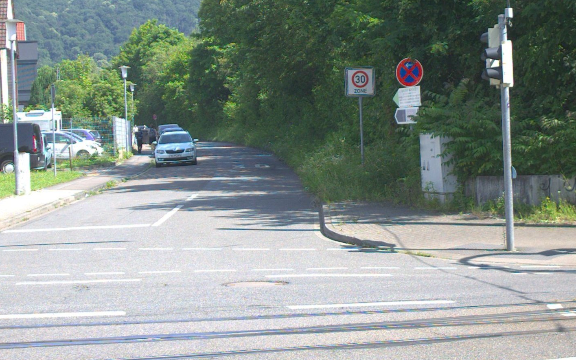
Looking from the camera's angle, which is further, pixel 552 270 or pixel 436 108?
pixel 436 108

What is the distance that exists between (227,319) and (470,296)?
2.94 m

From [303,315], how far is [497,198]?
13.0 m

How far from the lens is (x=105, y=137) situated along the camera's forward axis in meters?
71.1

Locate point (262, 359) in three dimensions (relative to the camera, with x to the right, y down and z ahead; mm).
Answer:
(-167, 1181, 9250)

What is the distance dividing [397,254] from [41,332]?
368 inches

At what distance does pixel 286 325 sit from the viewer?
433 inches

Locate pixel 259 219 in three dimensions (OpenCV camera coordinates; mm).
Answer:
(-531, 730, 25814)

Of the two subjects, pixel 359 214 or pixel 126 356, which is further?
pixel 359 214

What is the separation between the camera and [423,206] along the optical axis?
25996 millimetres

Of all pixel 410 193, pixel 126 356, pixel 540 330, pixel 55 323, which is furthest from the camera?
pixel 410 193

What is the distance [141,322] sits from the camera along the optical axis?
1157 centimetres

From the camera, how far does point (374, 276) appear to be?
54.3 ft

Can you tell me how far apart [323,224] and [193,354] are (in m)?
15.0

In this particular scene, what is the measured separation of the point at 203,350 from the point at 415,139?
16799mm

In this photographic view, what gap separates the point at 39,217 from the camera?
28.9 metres

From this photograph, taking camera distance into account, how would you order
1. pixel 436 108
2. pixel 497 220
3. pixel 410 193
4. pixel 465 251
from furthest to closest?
pixel 436 108, pixel 410 193, pixel 497 220, pixel 465 251

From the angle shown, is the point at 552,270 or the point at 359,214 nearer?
the point at 552,270

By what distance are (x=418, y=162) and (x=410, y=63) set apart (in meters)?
2.24

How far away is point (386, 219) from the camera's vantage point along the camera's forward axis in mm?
23529

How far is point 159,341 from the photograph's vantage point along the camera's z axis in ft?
33.8

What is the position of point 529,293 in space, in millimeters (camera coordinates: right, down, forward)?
(2381, 1109, 13865)

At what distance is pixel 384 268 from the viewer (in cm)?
1772
